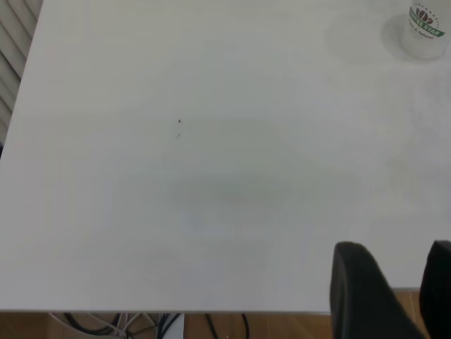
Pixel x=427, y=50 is 2.0 centimeters above the table.
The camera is 47.9 centimeters above the table.
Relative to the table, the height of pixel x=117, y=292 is 0.0 centimeters.
